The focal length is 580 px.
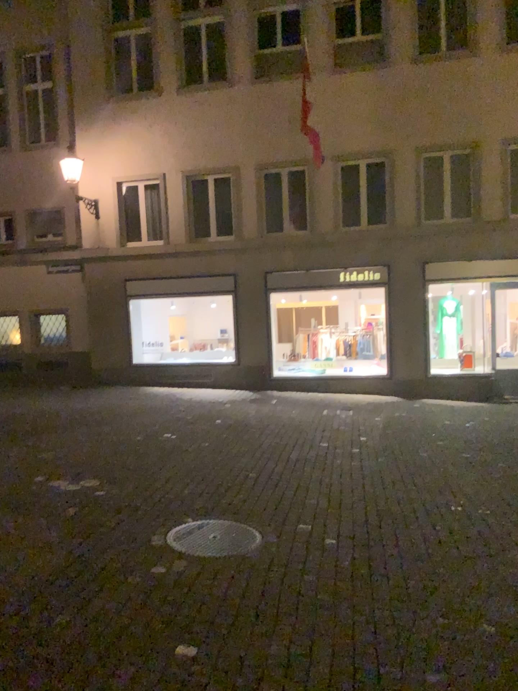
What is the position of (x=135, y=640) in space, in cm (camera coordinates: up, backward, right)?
(-160, -306, -65)

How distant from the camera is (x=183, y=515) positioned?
15.5ft

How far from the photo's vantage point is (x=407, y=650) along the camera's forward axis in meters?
3.03

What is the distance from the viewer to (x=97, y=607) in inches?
132

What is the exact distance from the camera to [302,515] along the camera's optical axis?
489cm

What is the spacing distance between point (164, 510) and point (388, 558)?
6.02ft

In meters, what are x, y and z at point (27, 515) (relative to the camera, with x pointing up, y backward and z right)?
(-1.38, -4.48, -1.79)

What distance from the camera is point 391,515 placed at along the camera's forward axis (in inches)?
196

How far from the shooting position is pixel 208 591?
3623 millimetres

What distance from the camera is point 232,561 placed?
406cm

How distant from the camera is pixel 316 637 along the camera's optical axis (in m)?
3.14

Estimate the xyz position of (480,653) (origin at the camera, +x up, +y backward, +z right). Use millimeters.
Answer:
(-1636, -2998, 1155)

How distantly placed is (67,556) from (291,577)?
5.01ft

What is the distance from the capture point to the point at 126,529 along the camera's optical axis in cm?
442
